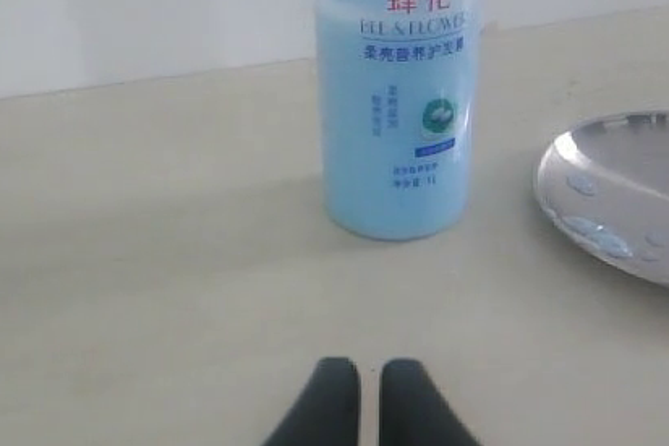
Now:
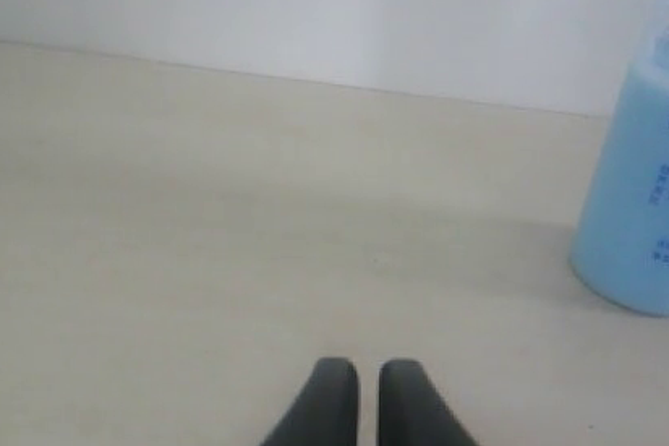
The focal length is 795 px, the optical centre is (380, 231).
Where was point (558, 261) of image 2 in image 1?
[315, 214]
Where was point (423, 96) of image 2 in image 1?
[148, 79]
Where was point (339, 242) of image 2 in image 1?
[81, 264]
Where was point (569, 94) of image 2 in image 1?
[295, 39]
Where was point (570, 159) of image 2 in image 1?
[311, 105]
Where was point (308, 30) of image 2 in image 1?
out of view
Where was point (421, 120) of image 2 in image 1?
[150, 105]
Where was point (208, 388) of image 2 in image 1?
out of view
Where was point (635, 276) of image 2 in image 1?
[386, 208]
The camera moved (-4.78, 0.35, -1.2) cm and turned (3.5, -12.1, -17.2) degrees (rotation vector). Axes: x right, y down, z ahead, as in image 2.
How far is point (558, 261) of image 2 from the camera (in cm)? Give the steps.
Match in image 1: (315, 214)
Lens distortion: small
Without the rotation = (315, 214) rotated by (-3.5, 12.1, 17.2) degrees = (482, 269)
Disparity in x = 482 - 558 = -76 px
Pixels from centre = 482 - 380 = 102 px
Depth = (focal length * move right - pixels from centre * move ahead) / disparity = (795 * (-4.78) - 102 * (-1.2)) / (-76) = (-3800.1 - (-122.4)) / (-76) = -3677.7 / (-76) = 48.4 cm
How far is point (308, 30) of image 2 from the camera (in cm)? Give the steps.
Match in image 1: out of view, so can't triangulate
Estimated depth: about 65.1 cm
